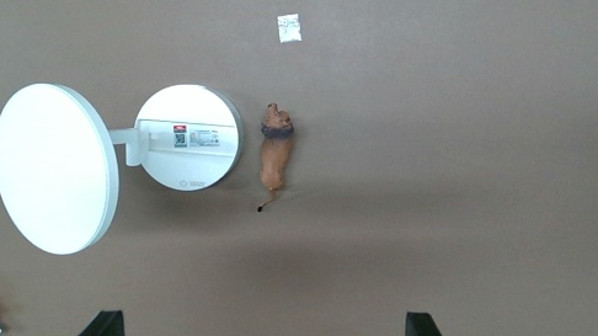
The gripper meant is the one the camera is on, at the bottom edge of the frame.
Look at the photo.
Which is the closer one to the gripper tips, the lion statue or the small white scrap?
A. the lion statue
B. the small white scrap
A
